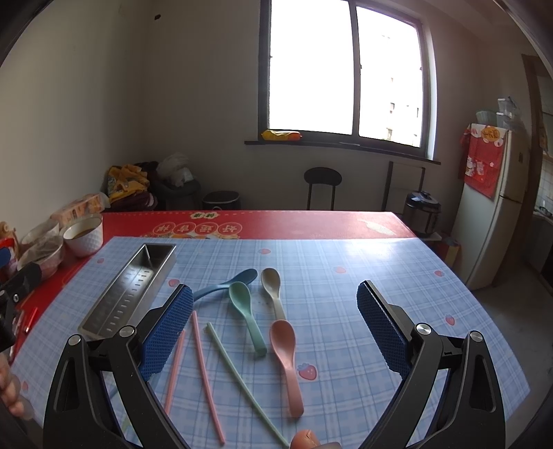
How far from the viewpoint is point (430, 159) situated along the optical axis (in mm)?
1351

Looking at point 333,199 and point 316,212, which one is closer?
point 316,212

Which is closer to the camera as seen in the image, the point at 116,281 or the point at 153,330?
the point at 153,330

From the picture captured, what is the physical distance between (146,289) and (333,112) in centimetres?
153.8

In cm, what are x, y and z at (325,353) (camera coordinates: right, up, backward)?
(7.6, -17.8, -26.3)

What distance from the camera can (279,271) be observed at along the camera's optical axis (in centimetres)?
44.0

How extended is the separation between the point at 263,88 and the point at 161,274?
1321 mm

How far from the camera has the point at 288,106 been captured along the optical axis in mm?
1318

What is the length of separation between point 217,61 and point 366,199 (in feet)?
4.70

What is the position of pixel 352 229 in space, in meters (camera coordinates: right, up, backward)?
(0.240, -0.001, -0.615)

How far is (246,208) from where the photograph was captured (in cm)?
147.7

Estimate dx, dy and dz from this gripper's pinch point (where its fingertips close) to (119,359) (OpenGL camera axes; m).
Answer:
(-0.052, -0.007, 0.081)

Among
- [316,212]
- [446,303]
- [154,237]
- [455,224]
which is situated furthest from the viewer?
[455,224]

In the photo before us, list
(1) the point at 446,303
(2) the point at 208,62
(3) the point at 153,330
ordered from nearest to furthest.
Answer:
(3) the point at 153,330 → (1) the point at 446,303 → (2) the point at 208,62

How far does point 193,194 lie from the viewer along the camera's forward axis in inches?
49.37

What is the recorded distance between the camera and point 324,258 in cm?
48.4

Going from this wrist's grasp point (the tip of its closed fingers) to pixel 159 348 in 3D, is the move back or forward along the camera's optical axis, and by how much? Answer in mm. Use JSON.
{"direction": "back", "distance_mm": 60}

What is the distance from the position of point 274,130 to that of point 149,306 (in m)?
1.36

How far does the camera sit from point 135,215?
0.70 m

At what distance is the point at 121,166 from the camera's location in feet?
3.40

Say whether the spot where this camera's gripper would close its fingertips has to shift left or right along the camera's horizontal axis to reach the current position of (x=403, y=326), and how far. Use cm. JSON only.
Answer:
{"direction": "right", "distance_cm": 5.1}

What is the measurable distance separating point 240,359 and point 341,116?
62.13 inches

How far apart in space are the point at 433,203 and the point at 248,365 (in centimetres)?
137.4

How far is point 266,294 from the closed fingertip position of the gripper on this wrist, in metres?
0.26

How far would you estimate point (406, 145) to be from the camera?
1383mm

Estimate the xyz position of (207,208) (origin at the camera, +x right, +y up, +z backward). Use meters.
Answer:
(-0.390, 0.127, -1.245)

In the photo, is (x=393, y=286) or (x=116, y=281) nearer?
(x=116, y=281)
